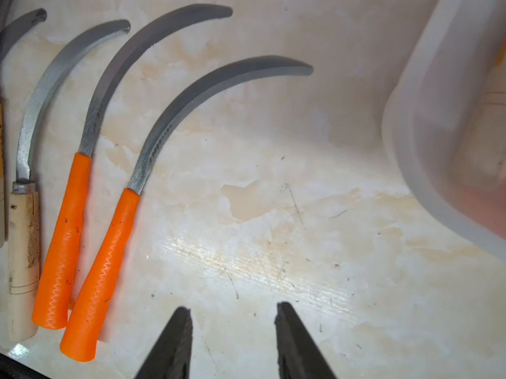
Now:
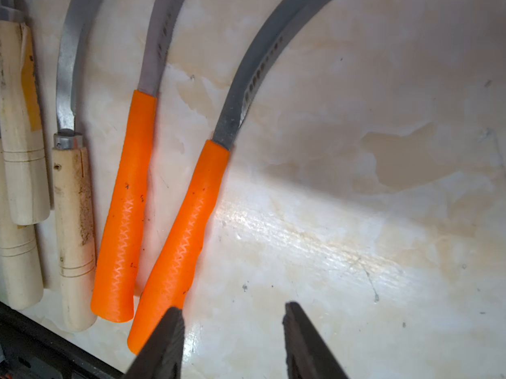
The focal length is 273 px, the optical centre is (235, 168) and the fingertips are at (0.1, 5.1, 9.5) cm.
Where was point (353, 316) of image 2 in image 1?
[224, 312]
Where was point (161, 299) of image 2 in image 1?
[89, 308]
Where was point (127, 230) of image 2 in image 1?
[64, 254]
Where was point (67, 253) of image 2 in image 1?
[16, 274]
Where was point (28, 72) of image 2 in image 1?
out of view
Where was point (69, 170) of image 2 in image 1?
[23, 209]
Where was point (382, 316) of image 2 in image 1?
[241, 309]
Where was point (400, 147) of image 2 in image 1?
[242, 194]
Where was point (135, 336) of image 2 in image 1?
[68, 341]
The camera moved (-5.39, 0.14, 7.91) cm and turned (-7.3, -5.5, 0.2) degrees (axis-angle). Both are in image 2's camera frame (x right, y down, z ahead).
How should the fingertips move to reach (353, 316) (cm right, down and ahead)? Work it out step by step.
Same point in image 1: (224, 312)
Lens distortion: small
With the camera's turn undone = (224, 312) rotated by (7.3, 5.5, -0.2) degrees = (251, 270)
Shift in x = 251 − 353 = -102 px
Pixels from centre = 251 − 235 = 16 px
Depth = (focal length × move right − pixels from centre × move ahead) / shift = (273 × (-5.39) − 16 × 7.91) / (-102) = (-1471.47 − 126.56) / (-102) = -1598.03 / (-102) = 15.7 cm
Right of the camera ≈ 6.8 cm
Down from the camera ≈ 8.0 cm
Offset = (right, down, depth) − fingertips = (6.8, 8.0, 15.7) − (0.1, 5.1, 9.5) = (6.7, 2.9, 6.2) cm
Between the fingers? no
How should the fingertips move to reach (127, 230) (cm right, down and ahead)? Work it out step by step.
Same point in image 1: (64, 254)
Lens distortion: small
With the camera's turn undone = (64, 254) rotated by (7.3, 5.5, -0.2) degrees = (103, 214)
Shift in x = 103 − 127 = -24 px
Pixels from centre = 103 − 235 = -132 px
Depth = (focal length × move right − pixels from centre × move ahead) / shift = (273 × (-5.39) − (-132) × 7.91) / (-24) = (-1471.47 − (-1044.12)) / (-24) = -427.35 / (-24) = 17.8 cm
Right of the camera ≈ -7.1 cm
Down from the camera ≈ 3.8 cm
Offset = (right, down, depth) − fingertips = (-7.1, 3.8, 17.8) − (0.1, 5.1, 9.5) = (-7.2, -1.3, 8.3) cm
Between the fingers? no
